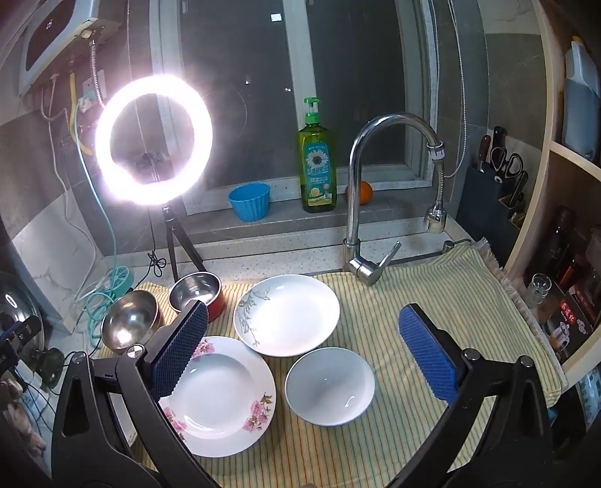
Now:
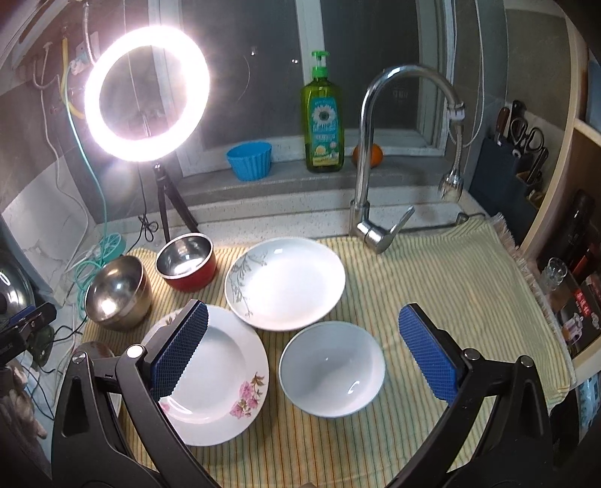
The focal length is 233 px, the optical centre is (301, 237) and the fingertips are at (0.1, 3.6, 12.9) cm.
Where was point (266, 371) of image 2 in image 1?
[274, 391]
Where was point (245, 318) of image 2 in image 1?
[253, 346]
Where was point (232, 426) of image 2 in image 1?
[244, 439]
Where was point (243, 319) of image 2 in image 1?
[251, 348]
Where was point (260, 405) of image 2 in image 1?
[269, 420]
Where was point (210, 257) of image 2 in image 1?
[219, 294]
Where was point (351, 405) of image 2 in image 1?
[348, 414]
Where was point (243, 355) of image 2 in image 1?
[252, 378]
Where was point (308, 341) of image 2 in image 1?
[309, 364]
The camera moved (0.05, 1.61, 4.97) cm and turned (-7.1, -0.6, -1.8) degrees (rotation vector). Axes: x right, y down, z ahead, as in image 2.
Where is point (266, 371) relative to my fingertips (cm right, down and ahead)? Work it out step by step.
In image 1: (274, 391)
Lens distortion: too large to triangulate
Depth ~ 23.6 cm
Right of the camera ~ -4.1 cm
Down from the camera ~ 15.6 cm
From the fingertips = (right, down, depth) - fingertips = (-4.1, 15.6, 23.6) - (0.1, 3.6, 12.9) = (-4.2, 12.0, 10.7) cm
Would closing now pinch that exact spot? no
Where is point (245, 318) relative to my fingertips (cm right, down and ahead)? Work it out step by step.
In image 1: (253, 346)
Lens distortion: too large to triangulate
Depth ~ 29.3 cm
Right of the camera ~ -7.6 cm
Down from the camera ~ 10.9 cm
From the fingertips = (right, down, depth) - fingertips = (-7.6, 10.9, 29.3) - (0.1, 3.6, 12.9) = (-7.7, 7.3, 16.4) cm
Would closing now pinch that exact spot? no
